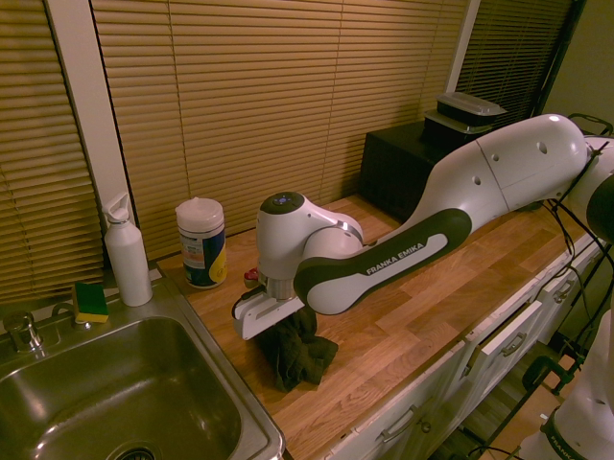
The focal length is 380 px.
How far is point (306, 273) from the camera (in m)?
0.537
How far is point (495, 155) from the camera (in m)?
0.482
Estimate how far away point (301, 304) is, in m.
0.749
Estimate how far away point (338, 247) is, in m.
0.561
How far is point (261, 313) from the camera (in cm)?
68.4
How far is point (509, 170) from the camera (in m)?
0.473
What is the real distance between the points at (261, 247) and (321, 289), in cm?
14.5
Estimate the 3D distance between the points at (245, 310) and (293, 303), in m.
0.108
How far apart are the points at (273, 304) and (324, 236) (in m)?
0.186
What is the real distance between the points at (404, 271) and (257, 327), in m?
0.306
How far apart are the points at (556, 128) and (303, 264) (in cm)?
36.3
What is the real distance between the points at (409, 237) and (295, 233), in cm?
18.0
